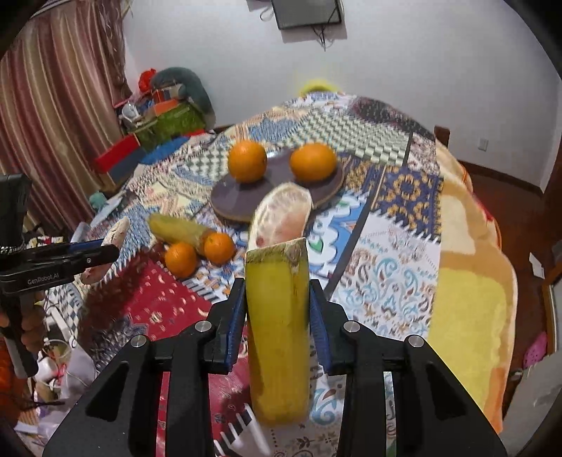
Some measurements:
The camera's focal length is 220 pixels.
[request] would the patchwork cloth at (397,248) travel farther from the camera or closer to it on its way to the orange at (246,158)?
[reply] farther
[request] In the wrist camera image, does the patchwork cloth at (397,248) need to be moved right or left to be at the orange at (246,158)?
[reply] left
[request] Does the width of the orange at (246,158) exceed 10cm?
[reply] no
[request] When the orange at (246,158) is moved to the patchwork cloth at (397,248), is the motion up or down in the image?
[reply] down
